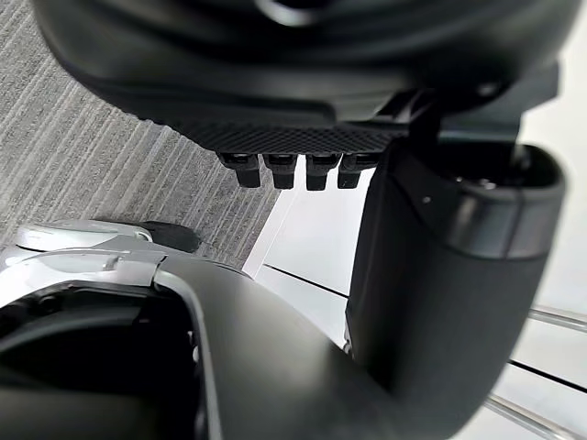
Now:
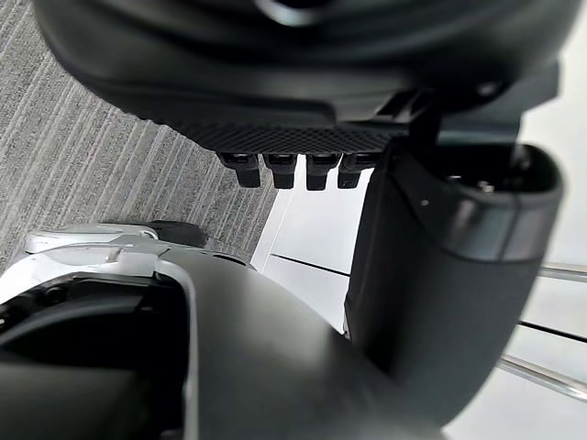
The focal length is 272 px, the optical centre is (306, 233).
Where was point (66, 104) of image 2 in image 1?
[70, 97]
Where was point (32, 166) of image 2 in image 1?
[28, 156]
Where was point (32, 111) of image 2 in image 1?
[34, 101]
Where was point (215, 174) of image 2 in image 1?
[214, 180]
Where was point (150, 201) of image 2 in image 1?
[146, 201]
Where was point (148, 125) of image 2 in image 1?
[151, 125]
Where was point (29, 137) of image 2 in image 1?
[29, 127]
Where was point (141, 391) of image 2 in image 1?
on the gripper
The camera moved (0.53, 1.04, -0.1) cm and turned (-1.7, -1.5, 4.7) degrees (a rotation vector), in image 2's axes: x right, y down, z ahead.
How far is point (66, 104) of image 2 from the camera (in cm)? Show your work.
Match in image 1: (70, 97)
Lens distortion: small
Without the rotation = (70, 97) rotated by (1.7, 1.5, -4.7) degrees = (69, 109)
Parallax in y = 109 - 104 = 5 px, too small to triangulate
Depth by eye ≈ 47.9 cm
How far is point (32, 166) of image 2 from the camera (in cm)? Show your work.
Match in image 1: (28, 156)
Lens distortion: small
Without the rotation = (28, 156) rotated by (1.7, 1.5, -4.7) degrees = (35, 172)
Parallax in y = 172 - 166 = 6 px, too small to triangulate
Depth by eye ≈ 46.4 cm
